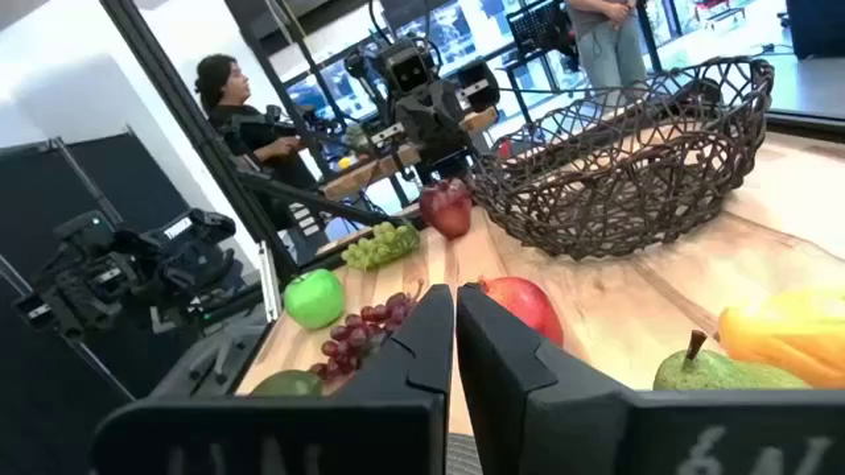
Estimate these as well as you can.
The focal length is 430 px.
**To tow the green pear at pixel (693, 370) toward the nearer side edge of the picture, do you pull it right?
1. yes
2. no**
1

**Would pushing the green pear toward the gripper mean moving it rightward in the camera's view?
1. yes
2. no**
2

